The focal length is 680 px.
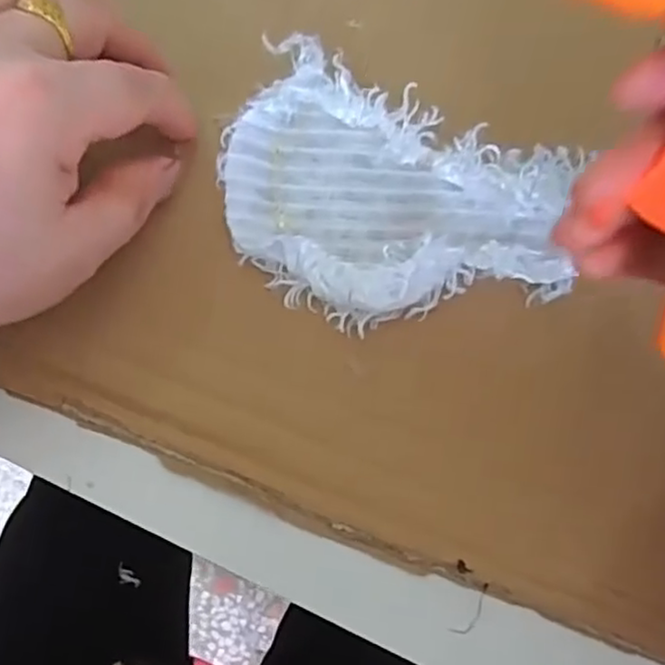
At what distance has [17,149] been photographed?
179 mm

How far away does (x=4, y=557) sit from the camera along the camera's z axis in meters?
0.428

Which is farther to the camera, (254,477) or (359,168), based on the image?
(359,168)

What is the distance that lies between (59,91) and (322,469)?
0.454 feet

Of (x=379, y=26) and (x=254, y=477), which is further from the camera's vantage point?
(x=379, y=26)

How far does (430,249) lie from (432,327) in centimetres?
2.6

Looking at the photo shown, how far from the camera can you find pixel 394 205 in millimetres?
258

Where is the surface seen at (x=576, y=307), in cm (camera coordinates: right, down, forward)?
(8.3, -0.7, 25.5)

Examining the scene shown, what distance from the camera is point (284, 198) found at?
0.251 metres

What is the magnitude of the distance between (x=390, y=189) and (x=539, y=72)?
0.066 metres

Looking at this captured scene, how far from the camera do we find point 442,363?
24.4cm

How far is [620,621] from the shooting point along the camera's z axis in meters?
0.229

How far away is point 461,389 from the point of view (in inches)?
9.58

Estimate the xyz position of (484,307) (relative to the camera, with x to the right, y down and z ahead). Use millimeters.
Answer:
(52, -7, 250)

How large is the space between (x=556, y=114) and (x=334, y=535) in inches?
6.53

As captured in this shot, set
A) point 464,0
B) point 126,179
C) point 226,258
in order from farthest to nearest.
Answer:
1. point 464,0
2. point 226,258
3. point 126,179

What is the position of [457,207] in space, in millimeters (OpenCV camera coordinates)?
(43, -43, 259)

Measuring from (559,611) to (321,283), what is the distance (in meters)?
0.136

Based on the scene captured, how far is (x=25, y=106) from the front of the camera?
179mm

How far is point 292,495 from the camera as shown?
0.225m

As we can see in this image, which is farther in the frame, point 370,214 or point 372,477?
point 370,214

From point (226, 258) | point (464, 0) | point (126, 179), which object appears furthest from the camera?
point (464, 0)
